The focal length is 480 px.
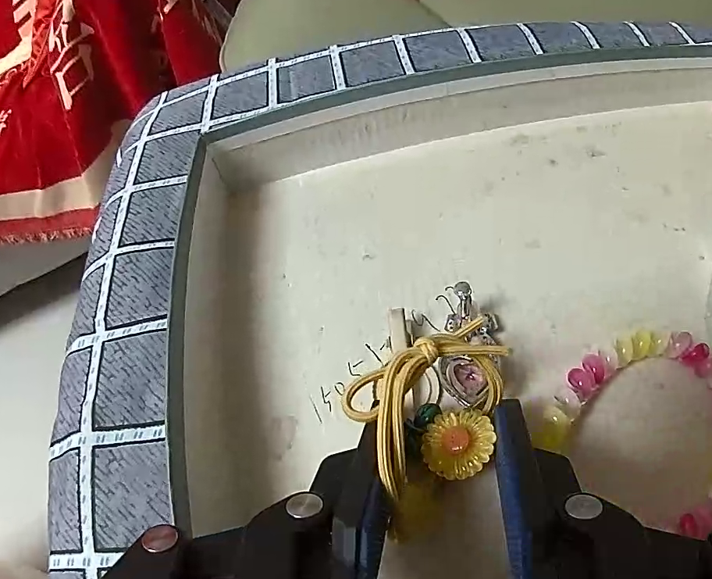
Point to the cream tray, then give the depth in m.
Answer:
(482, 86), 0.187 m

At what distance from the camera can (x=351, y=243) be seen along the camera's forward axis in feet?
0.587

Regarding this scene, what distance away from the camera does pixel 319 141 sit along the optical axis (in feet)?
0.650

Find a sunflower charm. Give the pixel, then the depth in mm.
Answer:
(457, 442), 114 mm

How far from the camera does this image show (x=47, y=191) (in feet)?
2.225

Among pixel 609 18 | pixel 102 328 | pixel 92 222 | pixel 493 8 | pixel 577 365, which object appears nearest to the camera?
pixel 577 365

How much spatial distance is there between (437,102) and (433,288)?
0.084 metres

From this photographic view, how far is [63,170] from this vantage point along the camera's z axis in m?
0.661

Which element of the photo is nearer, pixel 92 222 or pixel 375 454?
pixel 375 454

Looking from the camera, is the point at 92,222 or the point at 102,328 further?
the point at 92,222

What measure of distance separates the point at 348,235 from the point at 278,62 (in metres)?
0.166

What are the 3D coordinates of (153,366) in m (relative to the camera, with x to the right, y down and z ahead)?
(-0.077, 0.028, 0.169)

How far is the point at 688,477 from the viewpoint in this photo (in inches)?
4.06

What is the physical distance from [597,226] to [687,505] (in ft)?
0.342

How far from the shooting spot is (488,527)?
0.369 feet

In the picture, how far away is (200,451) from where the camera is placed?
0.121 metres

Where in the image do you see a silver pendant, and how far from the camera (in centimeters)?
[468, 374], 12.6 centimeters

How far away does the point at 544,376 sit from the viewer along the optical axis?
0.436 ft

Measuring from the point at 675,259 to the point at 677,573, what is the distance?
0.417 ft

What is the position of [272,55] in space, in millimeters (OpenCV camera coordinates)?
(-93, -235, 446)
